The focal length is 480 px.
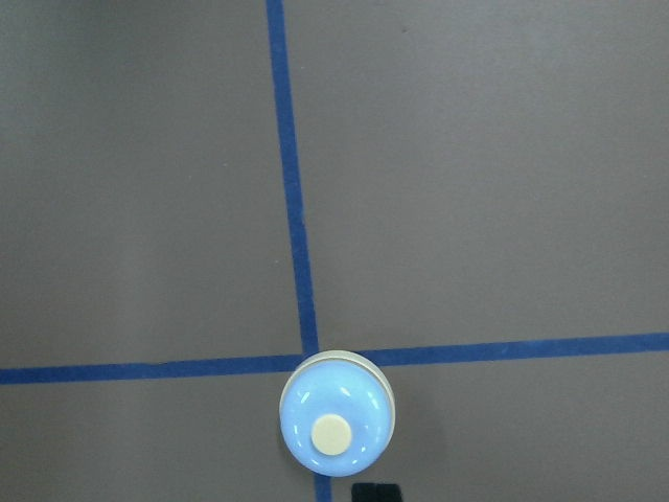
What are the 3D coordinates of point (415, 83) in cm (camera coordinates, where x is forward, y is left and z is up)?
(27.7, -4.6, 9.5)

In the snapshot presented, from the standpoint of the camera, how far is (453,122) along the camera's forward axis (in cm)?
27.5

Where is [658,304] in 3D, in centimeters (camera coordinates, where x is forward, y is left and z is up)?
(26.4, -17.8, -3.1)

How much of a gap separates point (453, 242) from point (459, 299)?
3.3 cm

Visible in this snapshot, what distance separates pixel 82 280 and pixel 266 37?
187 mm

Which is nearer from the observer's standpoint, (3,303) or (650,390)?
(650,390)

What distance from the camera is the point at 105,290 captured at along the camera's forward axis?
29.9 centimetres

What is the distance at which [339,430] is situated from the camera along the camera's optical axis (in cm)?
23.9

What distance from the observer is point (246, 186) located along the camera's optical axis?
28.8cm

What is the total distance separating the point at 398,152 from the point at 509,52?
82 mm

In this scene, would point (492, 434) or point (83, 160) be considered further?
point (83, 160)

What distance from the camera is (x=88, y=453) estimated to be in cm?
30.0

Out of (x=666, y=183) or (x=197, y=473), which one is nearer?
(x=666, y=183)

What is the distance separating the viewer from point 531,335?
27.1 cm

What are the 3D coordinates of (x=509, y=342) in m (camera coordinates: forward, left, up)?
(0.272, -0.099, -0.053)

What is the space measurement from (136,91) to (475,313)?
24.2 centimetres

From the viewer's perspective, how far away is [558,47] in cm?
26.8

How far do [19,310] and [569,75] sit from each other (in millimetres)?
359

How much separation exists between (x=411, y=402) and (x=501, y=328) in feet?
0.22

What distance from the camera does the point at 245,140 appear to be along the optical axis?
11.35 inches

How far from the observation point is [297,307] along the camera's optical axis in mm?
286
